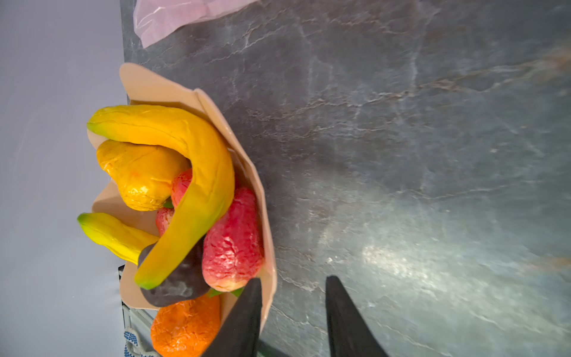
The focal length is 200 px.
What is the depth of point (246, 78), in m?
0.179
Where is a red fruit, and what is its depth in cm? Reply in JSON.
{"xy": [233, 257], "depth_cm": 12.7}
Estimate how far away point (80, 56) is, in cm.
29.1
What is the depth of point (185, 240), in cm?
11.6
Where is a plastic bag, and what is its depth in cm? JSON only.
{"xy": [159, 16], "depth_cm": 19.2}
